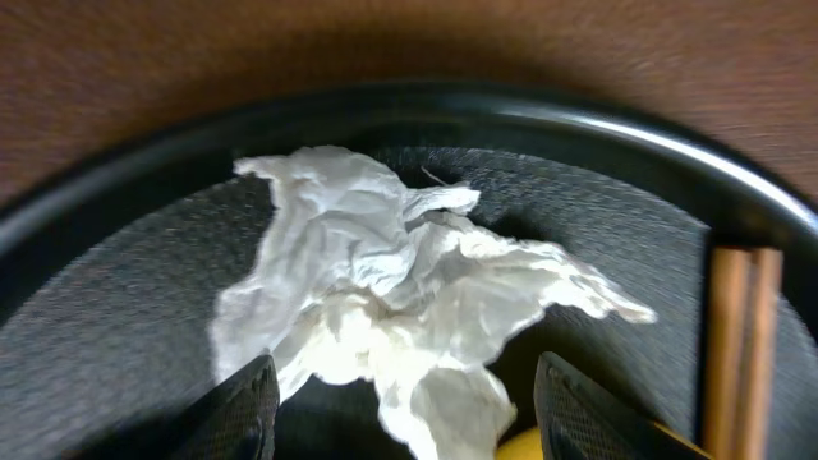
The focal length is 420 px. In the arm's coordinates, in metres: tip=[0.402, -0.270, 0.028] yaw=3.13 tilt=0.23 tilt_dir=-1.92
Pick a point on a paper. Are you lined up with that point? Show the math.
Paper: at (387, 295)
Going straight down, the gripper lands at: (403, 349)
Gap right in the picture ≈ -0.004 m
Gap up in the picture ≈ 0.012 m
Picture right, in the arm's axes = (cos(yaw), sin(yaw)) = (cos(3.13), sin(3.13)) = (-1.000, 0.012)
Picture up, in the arm's axes = (-sin(yaw), cos(yaw)) = (-0.012, -1.000)
Move = gap right * picture right + gap up * picture up = -0.004 * (-1.000, 0.012) + 0.012 * (-0.012, -1.000) = (0.004, -0.012) m
Target = tip + move = (0.402, -0.270) + (0.004, -0.012) = (0.406, -0.282) m
Length of the move = sqrt(0.004^2 + (-0.012)^2) = 0.013 m
Lined up (within 0.02 m)? 0.013 < 0.02, so yes
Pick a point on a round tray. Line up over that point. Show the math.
Round tray: at (129, 238)
Going straight down, the gripper lands at: (403, 349)
Gap right in the picture ≈ -0.074 m
Gap up in the picture ≈ 0.025 m
Picture right, in the arm's axes = (cos(yaw), sin(yaw)) = (cos(3.13), sin(3.13)) = (-1.000, 0.012)
Picture up, in the arm's axes = (-sin(yaw), cos(yaw)) = (-0.012, -1.000)
Move = gap right * picture right + gap up * picture up = -0.074 * (-1.000, 0.012) + 0.025 * (-0.012, -1.000) = (0.074, -0.026) m
Target = tip + move = (0.402, -0.270) + (0.074, -0.026) = (0.476, -0.296) m
Length of the move = sqrt(0.074^2 + (-0.026)^2) = 0.078 m
Lined up already (within 0.02 m)? 0.078 >= 0.02, so no
